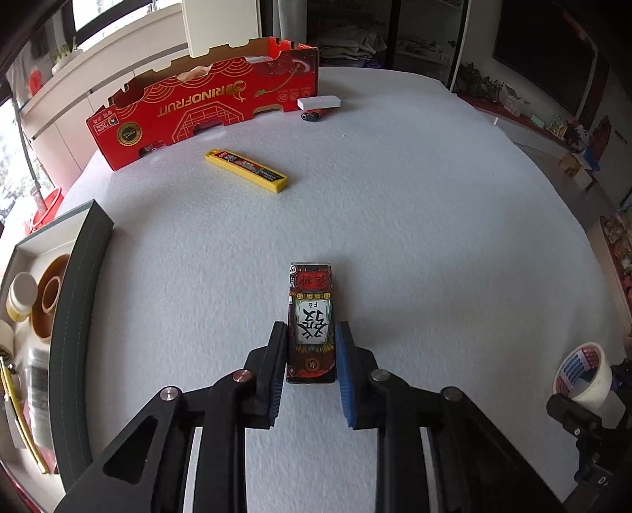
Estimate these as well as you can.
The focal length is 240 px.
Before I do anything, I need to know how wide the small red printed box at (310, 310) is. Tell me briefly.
Just about 2.2 centimeters.
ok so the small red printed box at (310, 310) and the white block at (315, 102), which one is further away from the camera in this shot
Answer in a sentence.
The white block is the farther one.
